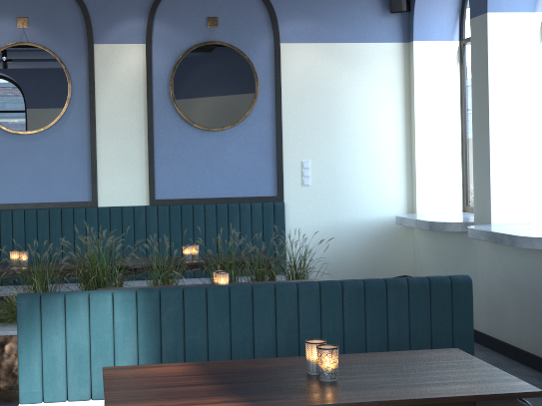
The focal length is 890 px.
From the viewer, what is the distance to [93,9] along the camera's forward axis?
26.7ft

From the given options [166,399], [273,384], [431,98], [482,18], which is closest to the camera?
[166,399]

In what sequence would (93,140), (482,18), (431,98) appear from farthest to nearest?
(431,98) > (93,140) > (482,18)

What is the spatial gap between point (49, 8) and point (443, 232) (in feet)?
13.7

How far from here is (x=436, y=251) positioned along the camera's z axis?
8303 mm

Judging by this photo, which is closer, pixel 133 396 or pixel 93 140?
pixel 133 396

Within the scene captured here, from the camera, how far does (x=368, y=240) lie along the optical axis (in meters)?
8.78

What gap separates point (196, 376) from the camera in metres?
3.26

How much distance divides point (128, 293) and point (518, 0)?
451 centimetres

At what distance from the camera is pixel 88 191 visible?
26.9 feet

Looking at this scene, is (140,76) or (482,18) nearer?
(482,18)

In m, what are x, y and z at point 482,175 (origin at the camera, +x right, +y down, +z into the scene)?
(1.71, -0.23, 7.30)

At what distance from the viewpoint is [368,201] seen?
345 inches

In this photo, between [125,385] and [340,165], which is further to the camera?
[340,165]

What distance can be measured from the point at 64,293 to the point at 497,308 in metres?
4.12

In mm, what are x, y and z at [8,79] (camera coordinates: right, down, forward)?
(-2423, -1143, 8001)

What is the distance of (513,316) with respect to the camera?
6.87 metres

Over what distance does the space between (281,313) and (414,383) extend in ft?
3.91

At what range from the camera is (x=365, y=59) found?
8705 mm

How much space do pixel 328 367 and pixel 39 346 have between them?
153 cm

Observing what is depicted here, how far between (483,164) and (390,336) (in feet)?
10.7

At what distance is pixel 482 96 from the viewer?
724 cm

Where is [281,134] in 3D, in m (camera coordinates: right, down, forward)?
(0.10, -0.66, 8.54)
